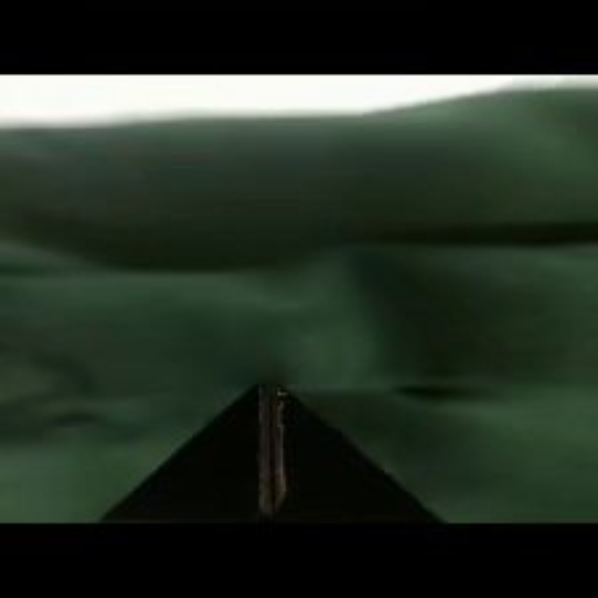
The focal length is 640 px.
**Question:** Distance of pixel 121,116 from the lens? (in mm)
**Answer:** Around 207mm.

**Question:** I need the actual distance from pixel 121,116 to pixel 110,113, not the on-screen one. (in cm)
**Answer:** 0.4cm or so.

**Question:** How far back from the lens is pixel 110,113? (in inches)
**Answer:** I'd estimate 8.1in.

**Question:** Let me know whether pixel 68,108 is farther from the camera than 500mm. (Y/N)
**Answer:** N

